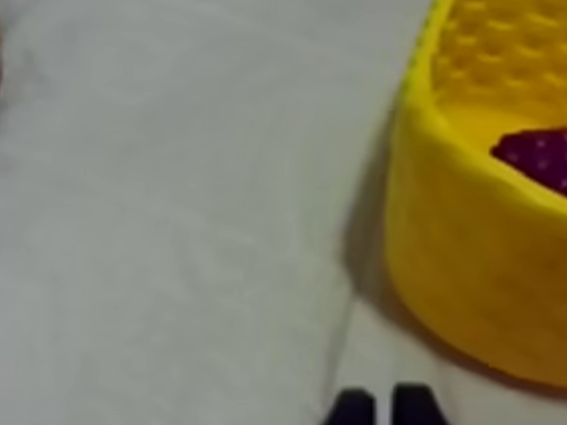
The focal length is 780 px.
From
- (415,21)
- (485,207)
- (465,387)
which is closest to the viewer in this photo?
(485,207)

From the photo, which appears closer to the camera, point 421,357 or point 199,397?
point 199,397

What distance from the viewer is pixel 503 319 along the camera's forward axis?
29.2cm

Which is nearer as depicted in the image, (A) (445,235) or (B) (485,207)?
(B) (485,207)

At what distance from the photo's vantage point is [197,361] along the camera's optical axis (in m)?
0.301

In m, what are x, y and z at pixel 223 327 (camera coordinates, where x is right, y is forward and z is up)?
(-0.025, 0.315, -0.046)

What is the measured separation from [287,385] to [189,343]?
0.042 metres

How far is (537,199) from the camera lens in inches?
9.61

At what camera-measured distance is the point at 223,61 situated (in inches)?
17.42

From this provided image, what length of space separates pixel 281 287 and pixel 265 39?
0.190m

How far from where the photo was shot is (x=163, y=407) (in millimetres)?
284

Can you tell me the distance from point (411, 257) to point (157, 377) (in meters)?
0.112

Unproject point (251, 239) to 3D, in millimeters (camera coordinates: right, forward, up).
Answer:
(-14, 353, -12)

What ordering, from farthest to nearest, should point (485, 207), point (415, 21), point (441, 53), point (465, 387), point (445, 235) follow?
point (415, 21)
point (441, 53)
point (465, 387)
point (445, 235)
point (485, 207)

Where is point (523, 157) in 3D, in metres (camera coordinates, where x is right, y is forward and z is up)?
(0.115, 0.363, 0.027)

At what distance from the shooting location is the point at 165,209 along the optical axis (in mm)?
355

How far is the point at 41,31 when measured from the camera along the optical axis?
1.417 feet

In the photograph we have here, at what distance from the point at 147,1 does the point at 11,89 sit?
120 millimetres

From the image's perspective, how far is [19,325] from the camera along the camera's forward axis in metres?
0.296

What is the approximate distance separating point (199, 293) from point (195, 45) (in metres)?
0.181

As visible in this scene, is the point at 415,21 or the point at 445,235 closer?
the point at 445,235

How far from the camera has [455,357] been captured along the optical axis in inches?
12.85

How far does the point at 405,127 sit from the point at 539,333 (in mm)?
96
